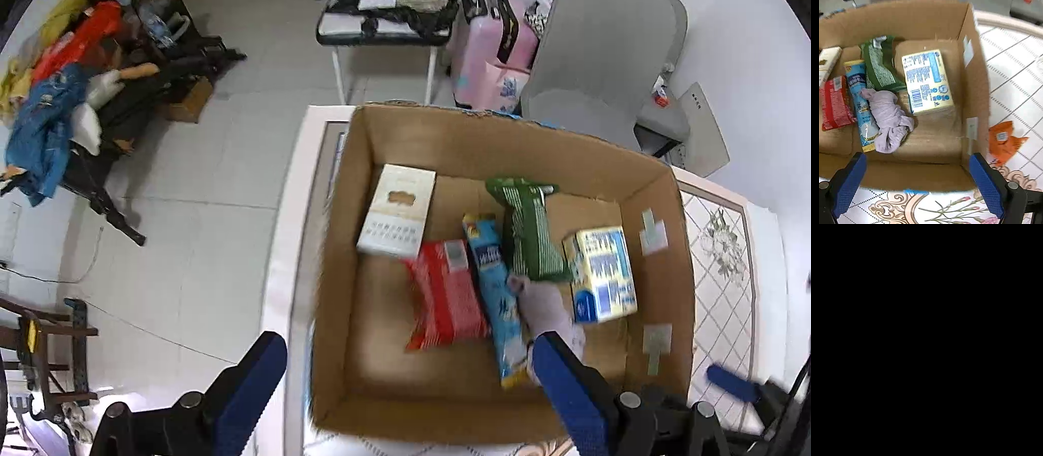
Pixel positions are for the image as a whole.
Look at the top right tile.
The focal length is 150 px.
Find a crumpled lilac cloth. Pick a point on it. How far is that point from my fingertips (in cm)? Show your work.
Where the fingertips would meet: pixel (918, 154), depth ≈ 12.9 cm
Crumpled lilac cloth: pixel (889, 117), depth ≈ 22.4 cm
Ahead = object depth − fingertip depth = 22.4 − 12.9 = 9.5 cm
Right of the fingertips ≈ -4.3 cm
Down from the fingertips ≈ -3.2 cm
Distance = √(ahead² + right² + down²) = √(9.5² + (-4.3)² + (-3.2)²) = 10.9 cm
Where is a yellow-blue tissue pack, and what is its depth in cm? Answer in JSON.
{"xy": [927, 81], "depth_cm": 20.9}
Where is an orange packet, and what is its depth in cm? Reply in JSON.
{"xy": [1003, 141], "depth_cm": 20.4}
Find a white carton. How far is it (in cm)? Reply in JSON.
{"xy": [823, 67], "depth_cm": 25.0}
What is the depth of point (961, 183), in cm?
15.2
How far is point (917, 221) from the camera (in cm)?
24.4
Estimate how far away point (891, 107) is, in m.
0.227
